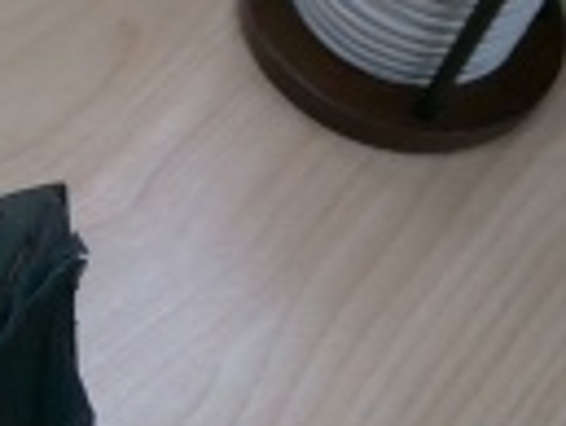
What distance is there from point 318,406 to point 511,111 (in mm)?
111

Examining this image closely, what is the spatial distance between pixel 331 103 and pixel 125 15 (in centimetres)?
7.1

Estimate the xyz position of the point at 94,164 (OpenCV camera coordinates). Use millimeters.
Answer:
(-53, -13, 267)

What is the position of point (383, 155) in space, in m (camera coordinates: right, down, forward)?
(0.030, -0.017, 0.288)

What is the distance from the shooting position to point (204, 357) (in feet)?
0.799

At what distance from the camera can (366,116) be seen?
0.920 feet

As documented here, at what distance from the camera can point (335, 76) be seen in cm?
28.5

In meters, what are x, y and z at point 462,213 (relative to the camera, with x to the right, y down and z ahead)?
(0.053, 0.000, 0.283)

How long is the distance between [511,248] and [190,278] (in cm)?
9.5

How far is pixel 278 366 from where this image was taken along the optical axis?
0.246m

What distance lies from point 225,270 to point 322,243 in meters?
0.029

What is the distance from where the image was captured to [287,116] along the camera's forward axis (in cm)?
28.9

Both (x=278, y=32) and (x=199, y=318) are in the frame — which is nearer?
(x=199, y=318)

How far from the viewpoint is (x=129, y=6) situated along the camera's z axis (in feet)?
0.979

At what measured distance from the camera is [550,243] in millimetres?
284

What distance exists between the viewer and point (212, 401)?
23.8cm

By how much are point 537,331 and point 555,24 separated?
0.107m

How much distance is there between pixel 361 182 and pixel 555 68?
0.077 metres

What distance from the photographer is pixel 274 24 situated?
11.45 inches

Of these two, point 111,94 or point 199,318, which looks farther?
point 111,94
